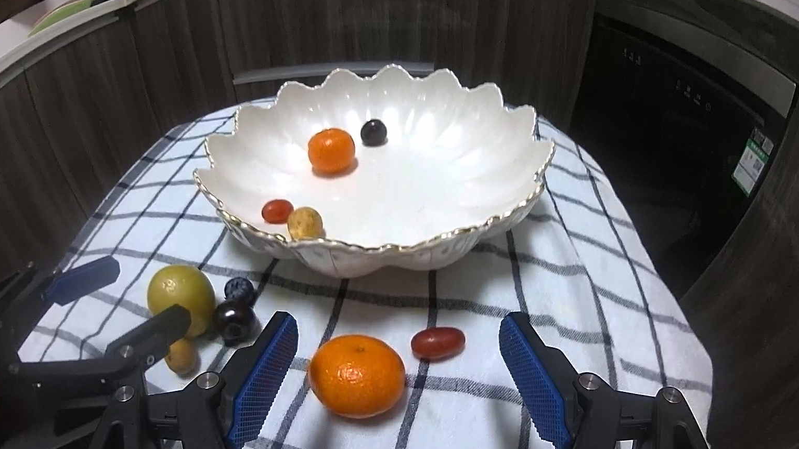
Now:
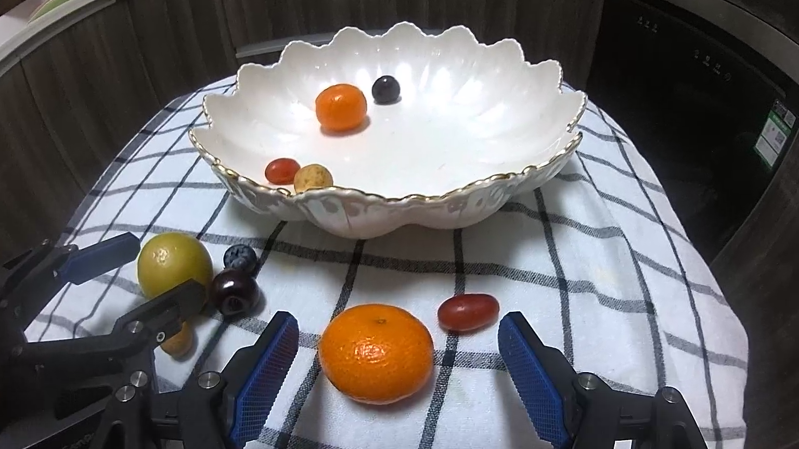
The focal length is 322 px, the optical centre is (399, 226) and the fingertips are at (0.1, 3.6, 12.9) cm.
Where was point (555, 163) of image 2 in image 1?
[518, 212]
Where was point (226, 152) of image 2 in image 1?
[226, 192]
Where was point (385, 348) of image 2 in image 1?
[362, 371]
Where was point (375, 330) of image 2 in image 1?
[355, 356]
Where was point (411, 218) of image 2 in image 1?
[389, 262]
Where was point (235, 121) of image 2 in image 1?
[234, 161]
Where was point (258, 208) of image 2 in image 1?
[255, 247]
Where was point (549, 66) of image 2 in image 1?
[525, 112]
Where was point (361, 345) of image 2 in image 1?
[343, 369]
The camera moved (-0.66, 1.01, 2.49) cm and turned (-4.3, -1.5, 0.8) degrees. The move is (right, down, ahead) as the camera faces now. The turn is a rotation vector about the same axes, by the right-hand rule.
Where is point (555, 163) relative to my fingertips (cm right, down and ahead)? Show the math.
Match in image 1: (518, 212)
Lens distortion: too large to triangulate
Estimated depth ≈ 14.5 cm
Right of the camera ≈ 7.8 cm
Down from the camera ≈ -3.1 cm
From the fingertips = (right, down, depth) - fingertips = (7.8, -3.1, 14.5) - (0.1, 3.6, 12.9) = (7.7, -6.7, 1.6) cm
Between the fingers? no
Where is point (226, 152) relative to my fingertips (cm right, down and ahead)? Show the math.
Match in image 1: (226, 192)
Lens distortion: too large to triangulate
Estimated depth ≈ 18.9 cm
Right of the camera ≈ -11.6 cm
Down from the camera ≈ -4.9 cm
From the fingertips = (right, down, depth) - fingertips = (-11.6, -4.9, 18.9) - (0.1, 3.6, 12.9) = (-11.7, -8.5, 6.0) cm
Between the fingers? no
